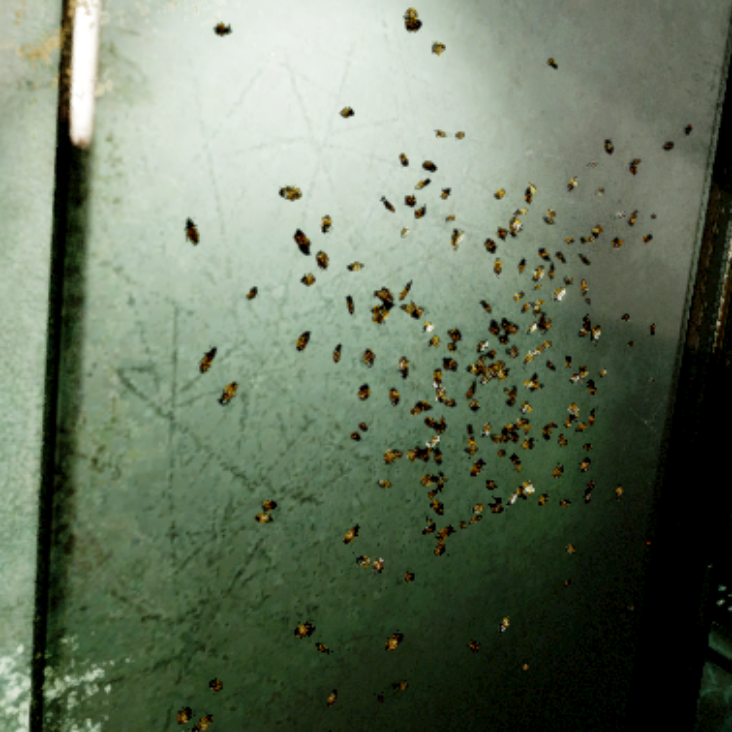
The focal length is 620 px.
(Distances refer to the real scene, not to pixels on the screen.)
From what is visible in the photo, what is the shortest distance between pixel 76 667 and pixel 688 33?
178cm

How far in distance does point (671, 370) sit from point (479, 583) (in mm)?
800

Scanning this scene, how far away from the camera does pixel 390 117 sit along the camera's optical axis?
100 centimetres

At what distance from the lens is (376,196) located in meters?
1.02

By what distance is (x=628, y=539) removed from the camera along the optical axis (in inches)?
71.7

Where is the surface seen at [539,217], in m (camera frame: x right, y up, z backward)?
(0.36, 0.31, -1.28)

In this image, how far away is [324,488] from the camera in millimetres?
1127

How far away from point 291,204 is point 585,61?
763 millimetres

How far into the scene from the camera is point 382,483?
105 cm

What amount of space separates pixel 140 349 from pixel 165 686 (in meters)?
0.55

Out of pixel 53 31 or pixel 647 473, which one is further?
pixel 647 473

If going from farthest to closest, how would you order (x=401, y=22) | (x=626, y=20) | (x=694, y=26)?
1. (x=694, y=26)
2. (x=626, y=20)
3. (x=401, y=22)

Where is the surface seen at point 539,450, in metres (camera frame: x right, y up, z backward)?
(0.39, -0.18, -1.48)

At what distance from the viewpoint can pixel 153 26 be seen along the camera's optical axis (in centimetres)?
74

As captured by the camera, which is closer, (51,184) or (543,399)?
(51,184)

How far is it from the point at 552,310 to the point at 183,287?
2.77 feet

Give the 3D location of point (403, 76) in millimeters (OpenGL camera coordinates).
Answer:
(64, 490, -988)

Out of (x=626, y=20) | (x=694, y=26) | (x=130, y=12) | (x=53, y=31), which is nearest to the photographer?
(x=53, y=31)

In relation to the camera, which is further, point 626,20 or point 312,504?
point 626,20

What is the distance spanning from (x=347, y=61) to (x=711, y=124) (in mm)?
1155

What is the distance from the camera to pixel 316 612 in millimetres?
1194

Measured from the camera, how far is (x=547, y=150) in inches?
48.8

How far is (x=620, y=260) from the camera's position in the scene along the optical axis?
4.87ft
